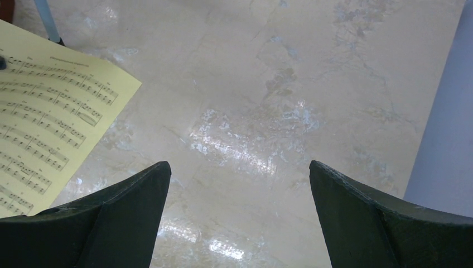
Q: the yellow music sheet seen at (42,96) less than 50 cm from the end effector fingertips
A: yes
